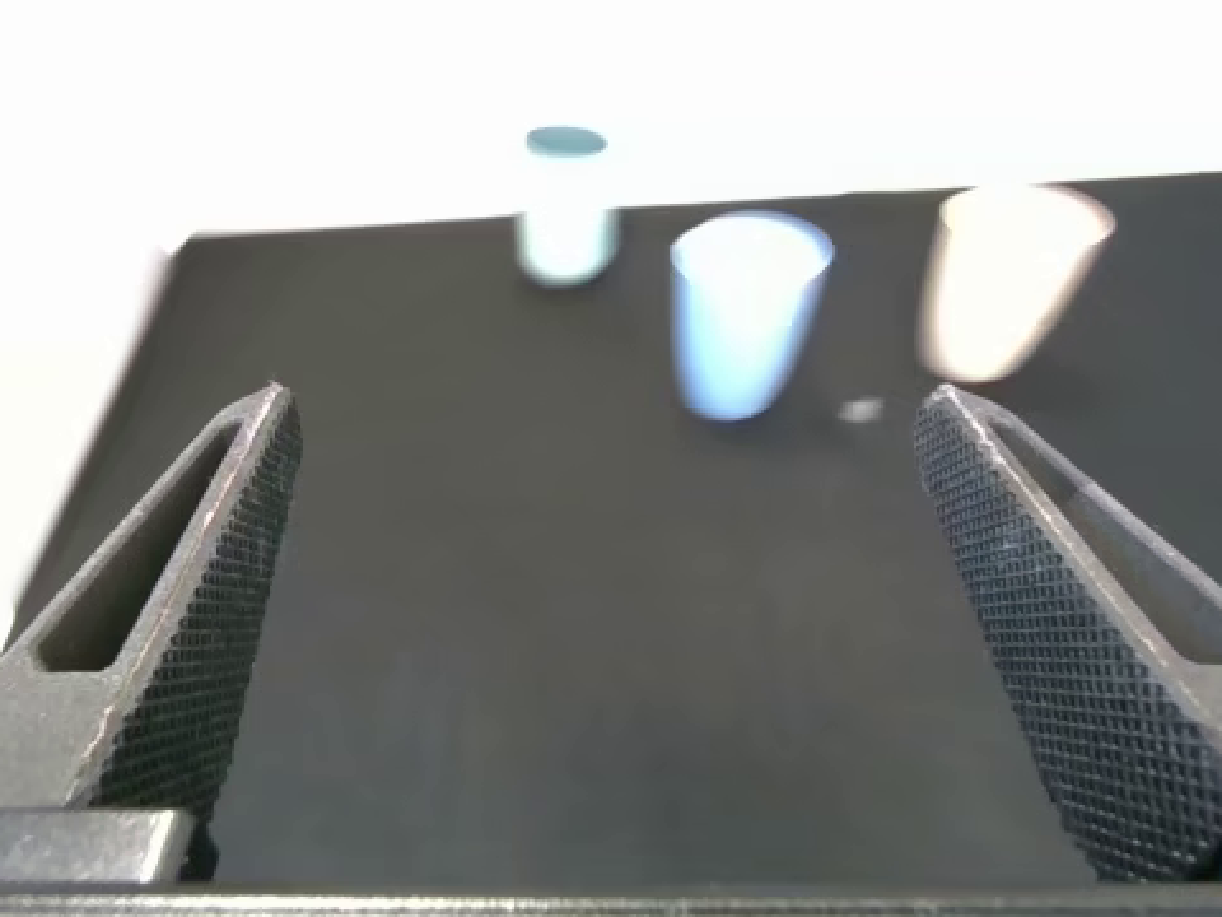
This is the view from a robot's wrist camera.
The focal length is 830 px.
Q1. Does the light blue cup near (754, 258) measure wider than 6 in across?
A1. no

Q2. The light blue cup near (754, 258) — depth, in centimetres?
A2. 47.6 cm

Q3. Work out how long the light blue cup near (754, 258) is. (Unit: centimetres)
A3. 12.0 cm

